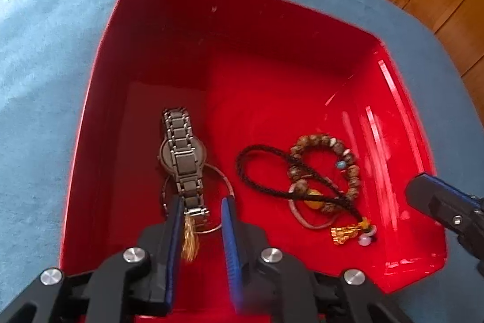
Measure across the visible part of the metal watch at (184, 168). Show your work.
True span ≈ 2.6 cm
Edges: (171, 175), (206, 158)
Span in pixels = √((206 − 171)² + (175 − 158)²) = 39 px
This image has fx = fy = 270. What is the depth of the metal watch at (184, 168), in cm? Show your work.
Depth = focal length × true span ÷ span in pixels = 270 × 2.6 ÷ 39 = 18.0 cm
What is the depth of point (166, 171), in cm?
17.9
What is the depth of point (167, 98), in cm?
21.3
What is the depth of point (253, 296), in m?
0.068
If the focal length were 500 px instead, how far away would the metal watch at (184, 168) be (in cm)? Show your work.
Depth = focal length × true span ÷ span in pixels = 500 × 2.6 ÷ 39 = 33.3 cm
